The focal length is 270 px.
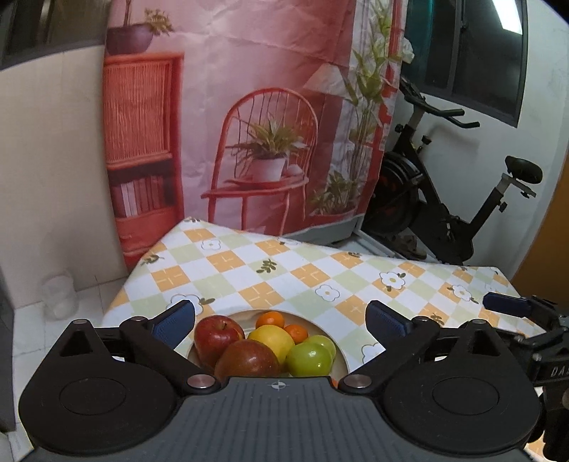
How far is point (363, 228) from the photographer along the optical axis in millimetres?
1541

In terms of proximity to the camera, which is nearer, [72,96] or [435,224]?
[72,96]

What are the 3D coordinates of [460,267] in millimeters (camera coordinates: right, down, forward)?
(473, 70, 574)

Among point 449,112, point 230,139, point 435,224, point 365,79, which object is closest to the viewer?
point 230,139

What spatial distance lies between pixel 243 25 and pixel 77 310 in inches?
47.56

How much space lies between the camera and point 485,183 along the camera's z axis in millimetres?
1122

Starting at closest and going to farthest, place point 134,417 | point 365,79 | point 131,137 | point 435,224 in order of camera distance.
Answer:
1. point 134,417
2. point 131,137
3. point 365,79
4. point 435,224

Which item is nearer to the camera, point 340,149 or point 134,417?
point 134,417

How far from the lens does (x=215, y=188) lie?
32.17 inches

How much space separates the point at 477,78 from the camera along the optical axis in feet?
3.411

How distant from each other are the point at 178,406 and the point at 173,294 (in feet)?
1.220

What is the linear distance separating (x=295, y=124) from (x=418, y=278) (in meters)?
0.650

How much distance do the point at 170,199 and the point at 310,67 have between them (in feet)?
2.096

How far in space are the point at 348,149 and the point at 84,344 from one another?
1180mm

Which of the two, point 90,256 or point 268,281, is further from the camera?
point 90,256

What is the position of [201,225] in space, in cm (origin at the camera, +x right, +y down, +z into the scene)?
(-17.6, -3.5, 58.4)

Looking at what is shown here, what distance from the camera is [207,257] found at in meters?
0.483

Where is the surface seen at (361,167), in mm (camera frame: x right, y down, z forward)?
(401, -357, 1215)

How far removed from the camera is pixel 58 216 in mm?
744

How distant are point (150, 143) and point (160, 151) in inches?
1.50

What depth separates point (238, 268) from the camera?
47.1 cm

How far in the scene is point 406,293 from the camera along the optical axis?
46.6 centimetres

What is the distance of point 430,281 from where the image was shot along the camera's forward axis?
1.651ft
